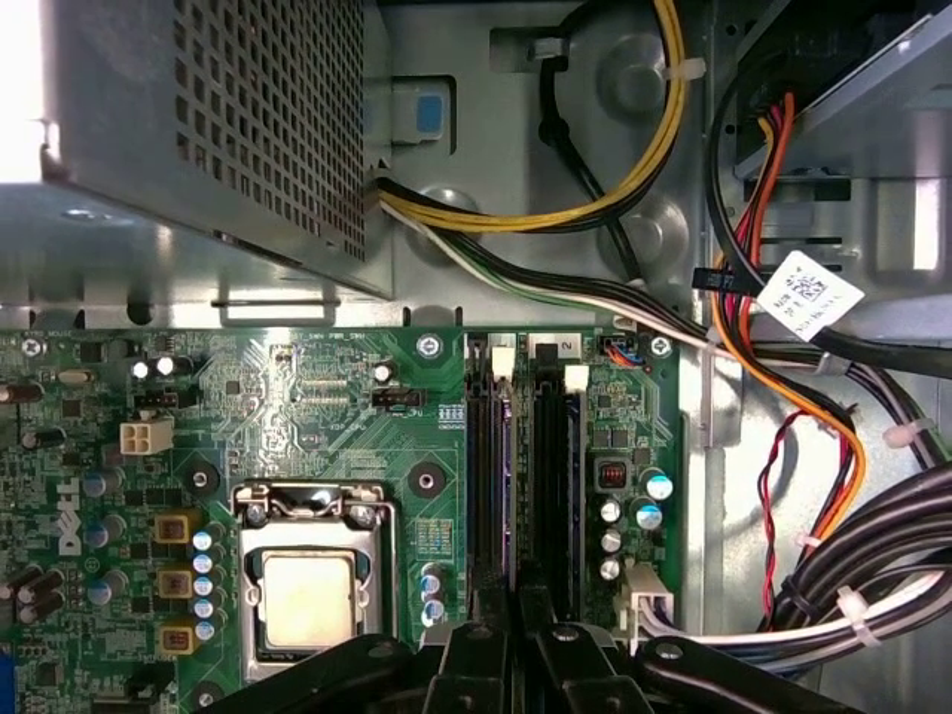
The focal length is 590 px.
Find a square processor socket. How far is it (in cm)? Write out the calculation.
Location: (308, 610)
Endpoints: (261, 600), (356, 600)
Size in pixels = 356 − 261 = 95 px
Actual size ≈ 3.0 cm
Distance = focal length × actual size ÷ size in pixels = 590 × 3.0 ÷ 95 = 18.6 cm
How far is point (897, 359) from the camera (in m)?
0.110
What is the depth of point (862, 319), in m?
0.108
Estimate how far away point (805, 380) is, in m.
0.186
